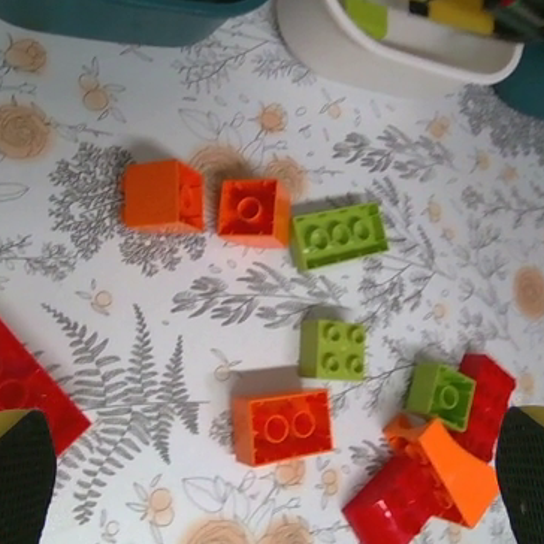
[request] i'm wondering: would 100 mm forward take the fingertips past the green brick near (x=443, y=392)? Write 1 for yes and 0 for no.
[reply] 0
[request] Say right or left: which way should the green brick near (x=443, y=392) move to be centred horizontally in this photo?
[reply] Left
